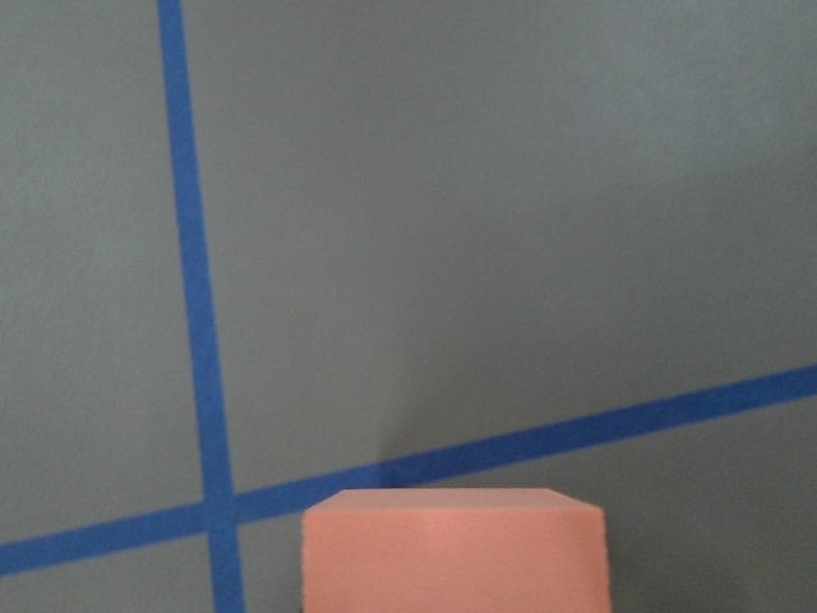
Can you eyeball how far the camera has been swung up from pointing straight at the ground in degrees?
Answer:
14
